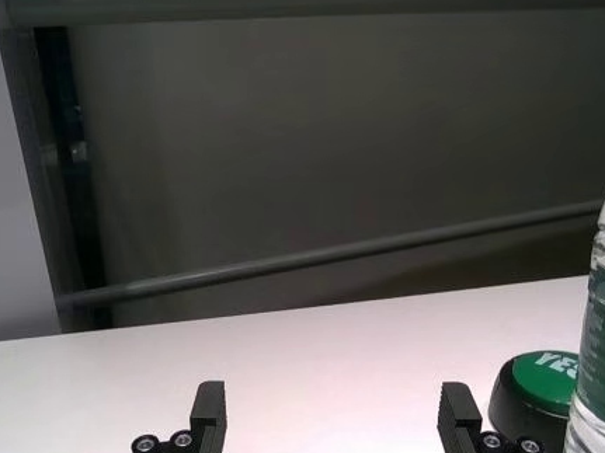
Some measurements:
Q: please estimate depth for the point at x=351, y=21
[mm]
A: I'd estimate 883 mm.
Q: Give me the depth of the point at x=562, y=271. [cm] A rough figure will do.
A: 115 cm, roughly.
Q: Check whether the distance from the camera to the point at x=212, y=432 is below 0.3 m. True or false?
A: true
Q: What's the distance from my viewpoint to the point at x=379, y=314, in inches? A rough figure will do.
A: The camera is 19 in from the point at x=379, y=314.
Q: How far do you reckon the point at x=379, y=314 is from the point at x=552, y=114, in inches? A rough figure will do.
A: Close to 30 in.
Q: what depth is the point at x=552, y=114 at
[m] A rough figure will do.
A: Approximately 1.05 m.
